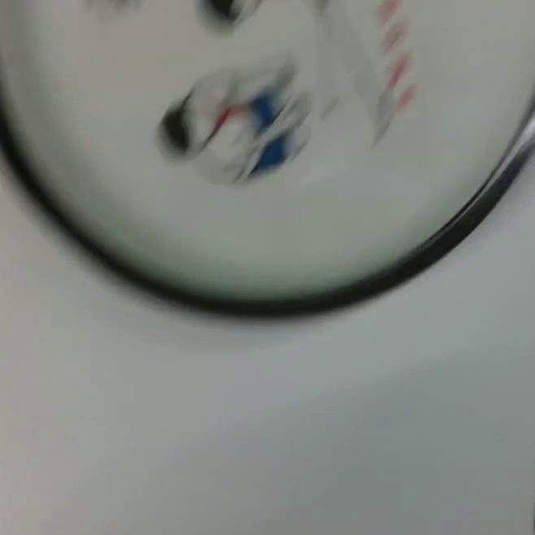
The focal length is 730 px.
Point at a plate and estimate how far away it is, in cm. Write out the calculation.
Location: (269, 147)
Edges: (3, 158), (525, 158)
Size in the image = 525 − 3 = 522 px
Actual size ≈ 17.3 cm
Depth = focal length × actual size ÷ size in the image = 730 × 17.3 ÷ 522 = 24.2 cm
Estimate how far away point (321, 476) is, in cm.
25.3
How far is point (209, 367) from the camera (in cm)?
24.7
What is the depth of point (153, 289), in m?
0.239
